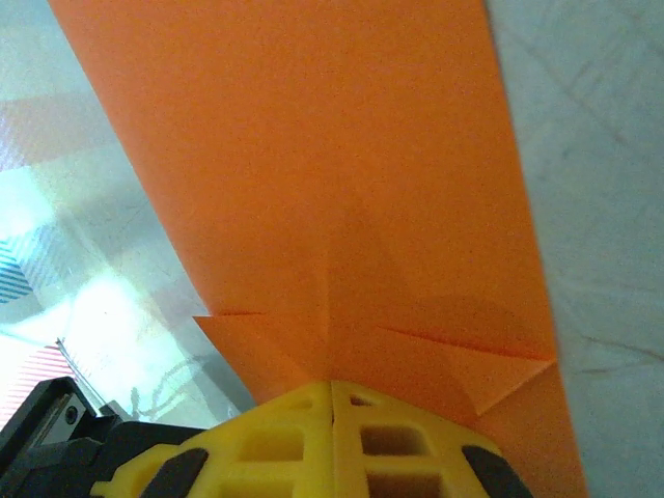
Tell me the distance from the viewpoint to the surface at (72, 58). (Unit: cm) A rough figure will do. 12 centimeters
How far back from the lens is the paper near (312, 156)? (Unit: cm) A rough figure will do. 7 centimeters
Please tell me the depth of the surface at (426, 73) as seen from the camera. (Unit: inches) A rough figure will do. 2 inches
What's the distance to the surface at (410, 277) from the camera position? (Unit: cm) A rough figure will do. 6 centimeters
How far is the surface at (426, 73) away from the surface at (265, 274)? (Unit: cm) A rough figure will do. 6 centimeters
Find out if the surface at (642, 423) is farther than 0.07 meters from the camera nope
